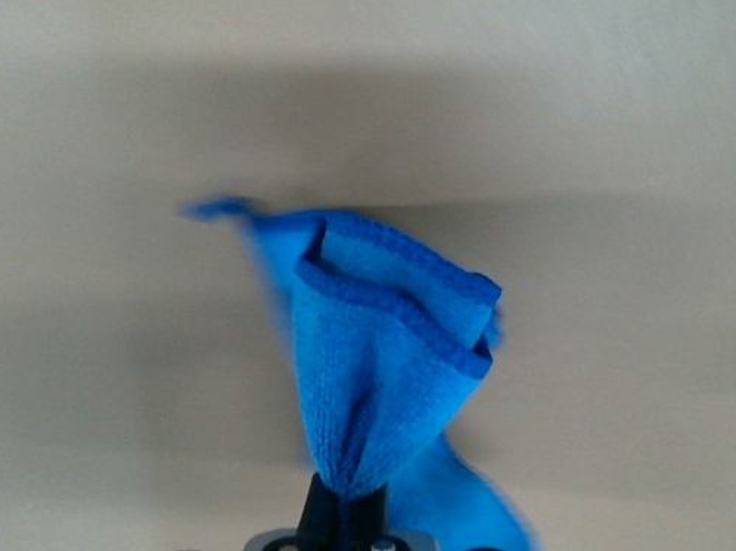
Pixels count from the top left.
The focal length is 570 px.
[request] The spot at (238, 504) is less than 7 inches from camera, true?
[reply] no
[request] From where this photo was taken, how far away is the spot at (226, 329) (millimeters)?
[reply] 289 millimeters
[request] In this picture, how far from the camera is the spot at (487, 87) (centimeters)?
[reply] 24.2 centimeters
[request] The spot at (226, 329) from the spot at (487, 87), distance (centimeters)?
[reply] 16.9 centimeters
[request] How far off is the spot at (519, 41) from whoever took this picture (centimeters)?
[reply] 23.5 centimeters
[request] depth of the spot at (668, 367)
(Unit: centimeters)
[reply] 26.6 centimeters
